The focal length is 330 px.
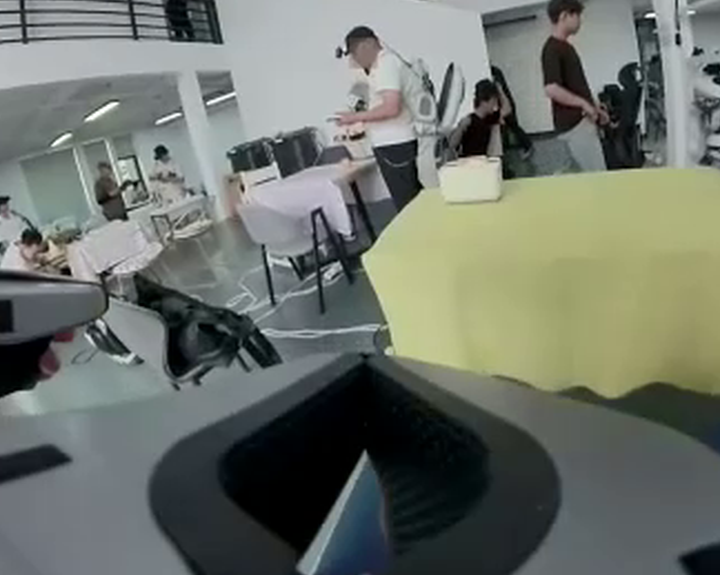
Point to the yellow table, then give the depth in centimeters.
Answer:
(598,269), 65.3 centimeters

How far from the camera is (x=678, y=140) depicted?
215.0cm

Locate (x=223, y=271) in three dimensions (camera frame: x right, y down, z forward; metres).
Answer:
(-1.324, -0.112, 3.179)

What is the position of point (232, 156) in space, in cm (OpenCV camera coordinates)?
(-196.1, -189.2, 459.8)

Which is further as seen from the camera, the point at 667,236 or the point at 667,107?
the point at 667,107

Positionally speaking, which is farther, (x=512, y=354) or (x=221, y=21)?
(x=221, y=21)

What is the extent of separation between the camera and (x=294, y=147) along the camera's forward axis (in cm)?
408.4

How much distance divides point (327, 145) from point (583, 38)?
4976mm

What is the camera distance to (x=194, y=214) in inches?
185.60

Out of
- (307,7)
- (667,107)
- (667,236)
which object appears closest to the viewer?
(667,236)

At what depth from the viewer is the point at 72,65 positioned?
2.495 m

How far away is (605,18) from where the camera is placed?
146.20 inches

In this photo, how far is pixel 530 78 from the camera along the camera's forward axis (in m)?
4.831

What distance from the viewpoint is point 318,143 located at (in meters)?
4.495

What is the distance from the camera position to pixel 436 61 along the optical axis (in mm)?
3323

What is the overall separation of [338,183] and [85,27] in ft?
13.700

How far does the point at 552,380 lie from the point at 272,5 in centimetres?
536.0

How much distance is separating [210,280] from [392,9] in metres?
3.755
